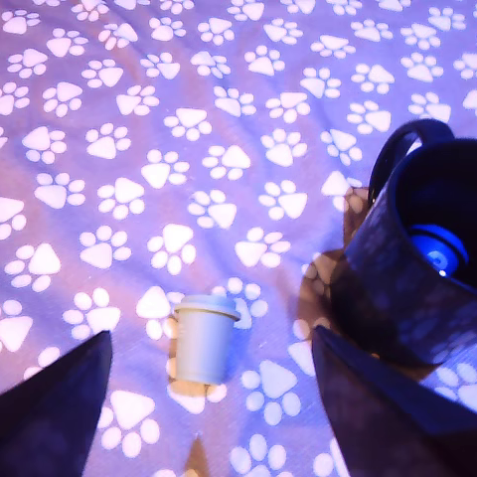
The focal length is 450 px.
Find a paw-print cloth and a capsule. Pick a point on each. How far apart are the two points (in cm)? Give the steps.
Paw-print cloth: at (70, 150), depth ≈ 32.1 cm
Capsule: at (437, 250), depth ≈ 23.3 cm
Difference in the image plane ≈ 22.5 cm
Depth difference = 32.1 − 23.3 = 8.8 cm
Straight-line distance = √(difference in the image plane² + depth difference²) = √(22.5² + 8.8²) = 24.2 cm
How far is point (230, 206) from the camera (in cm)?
29.9
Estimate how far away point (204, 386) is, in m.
0.244
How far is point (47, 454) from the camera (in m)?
0.087
